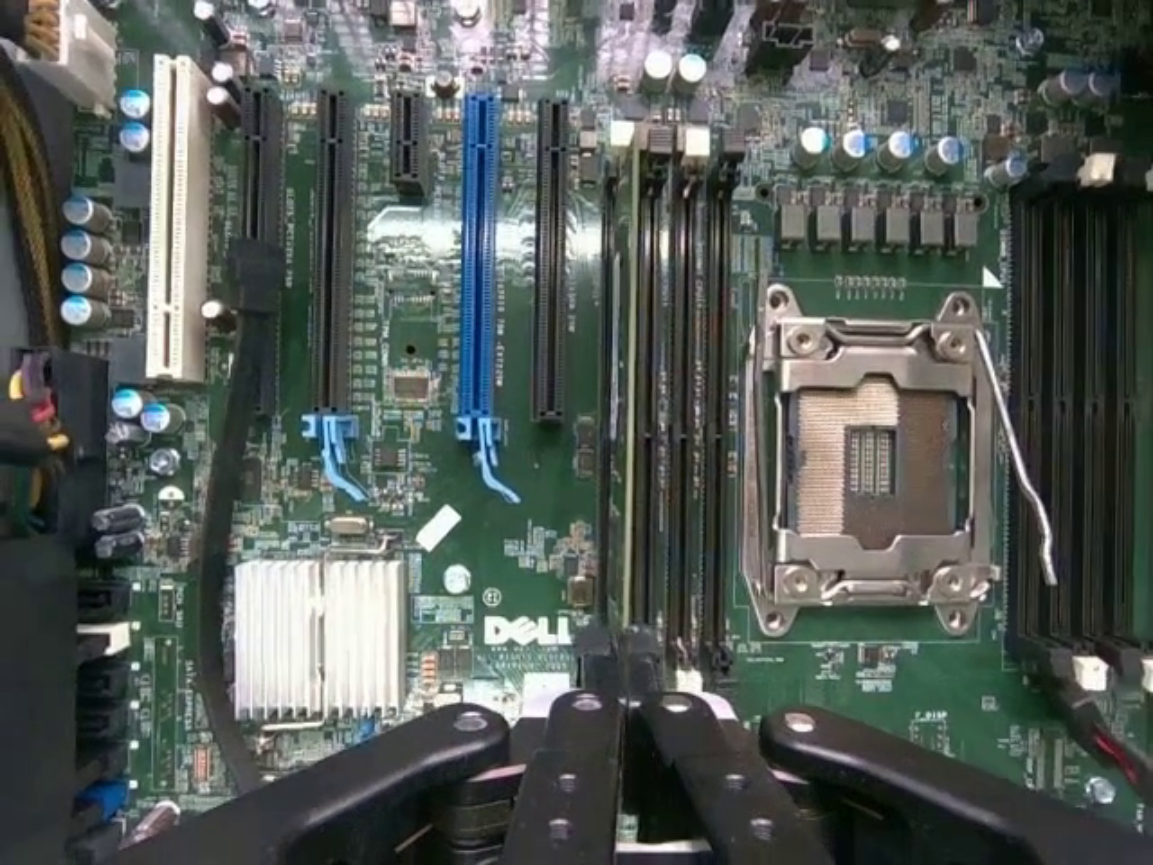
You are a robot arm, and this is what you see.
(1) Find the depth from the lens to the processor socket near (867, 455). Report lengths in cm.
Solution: Along the camera's viewing axis, the processor socket near (867, 455) is 20.8 centimetres out.
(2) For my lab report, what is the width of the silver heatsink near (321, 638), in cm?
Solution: In reality, the silver heatsink near (321, 638) is 4.6 centimetres wide.
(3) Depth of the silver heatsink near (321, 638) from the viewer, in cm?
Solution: The silver heatsink near (321, 638) is at a depth of 19.4 centimetres.
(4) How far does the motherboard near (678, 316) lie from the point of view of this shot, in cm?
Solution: Measured from the camera, the motherboard near (678, 316) is 20.5 centimetres away.
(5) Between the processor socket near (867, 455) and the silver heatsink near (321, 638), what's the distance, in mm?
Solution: The 3D distance between the processor socket near (867, 455) and the silver heatsink near (321, 638) comes to 164 millimetres.
